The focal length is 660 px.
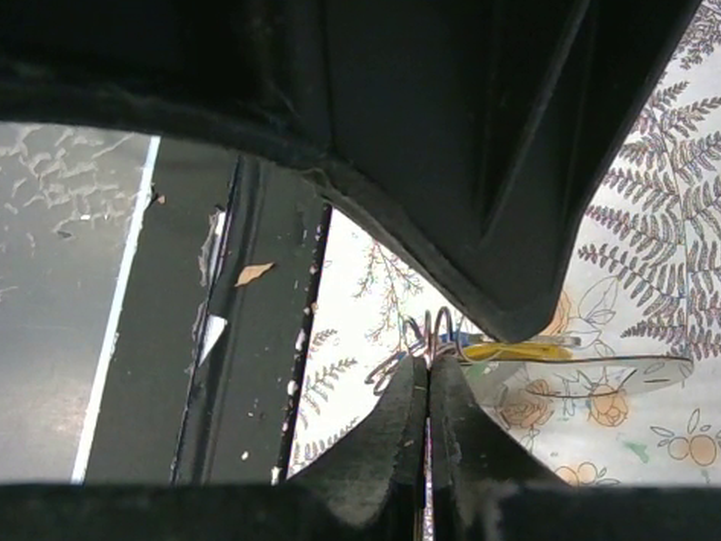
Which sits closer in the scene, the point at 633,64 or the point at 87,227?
the point at 633,64

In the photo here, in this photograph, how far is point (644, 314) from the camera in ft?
0.957

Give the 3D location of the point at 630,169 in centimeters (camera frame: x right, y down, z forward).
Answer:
(13.2, -4.9, 31.0)

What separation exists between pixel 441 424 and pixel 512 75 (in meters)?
0.053

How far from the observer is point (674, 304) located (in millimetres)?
287

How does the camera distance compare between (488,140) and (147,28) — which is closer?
(147,28)

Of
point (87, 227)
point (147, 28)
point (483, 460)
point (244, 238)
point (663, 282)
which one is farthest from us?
point (87, 227)

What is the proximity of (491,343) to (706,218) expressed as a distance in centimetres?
11.6

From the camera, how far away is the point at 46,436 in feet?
1.321

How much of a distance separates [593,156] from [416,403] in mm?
52

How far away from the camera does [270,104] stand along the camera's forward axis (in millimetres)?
66

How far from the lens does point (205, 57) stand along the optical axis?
0.212 feet

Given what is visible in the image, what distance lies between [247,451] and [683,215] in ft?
0.817

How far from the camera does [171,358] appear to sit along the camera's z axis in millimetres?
381

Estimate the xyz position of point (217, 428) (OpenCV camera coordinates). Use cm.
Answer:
(-7.6, 8.5, 36.2)

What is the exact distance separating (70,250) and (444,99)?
1.280 ft

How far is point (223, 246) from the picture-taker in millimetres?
388

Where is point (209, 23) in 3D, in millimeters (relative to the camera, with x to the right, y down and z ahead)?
(-14, -23, 64)

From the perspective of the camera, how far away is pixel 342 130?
7.9 cm

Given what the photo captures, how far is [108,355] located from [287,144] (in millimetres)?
365

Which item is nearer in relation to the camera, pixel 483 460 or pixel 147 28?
pixel 147 28

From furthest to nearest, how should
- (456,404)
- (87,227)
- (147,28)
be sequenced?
1. (87,227)
2. (456,404)
3. (147,28)

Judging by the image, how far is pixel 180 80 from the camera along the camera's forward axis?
6.2 centimetres
